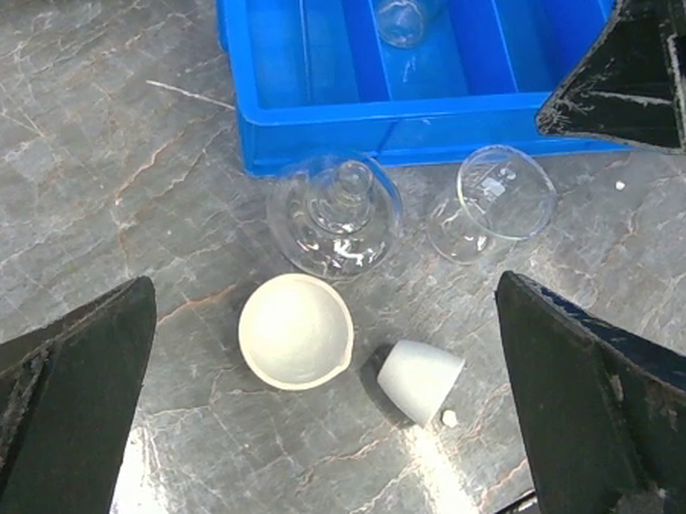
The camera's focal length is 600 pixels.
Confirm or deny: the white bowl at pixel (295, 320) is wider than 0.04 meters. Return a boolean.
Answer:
true
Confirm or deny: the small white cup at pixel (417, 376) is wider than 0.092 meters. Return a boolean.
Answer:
false
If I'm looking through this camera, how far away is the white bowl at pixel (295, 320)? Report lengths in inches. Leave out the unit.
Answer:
13.6
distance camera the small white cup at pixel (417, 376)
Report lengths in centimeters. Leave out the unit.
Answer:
32.7
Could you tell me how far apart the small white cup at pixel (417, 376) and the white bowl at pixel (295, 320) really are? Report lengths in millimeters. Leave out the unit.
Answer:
75
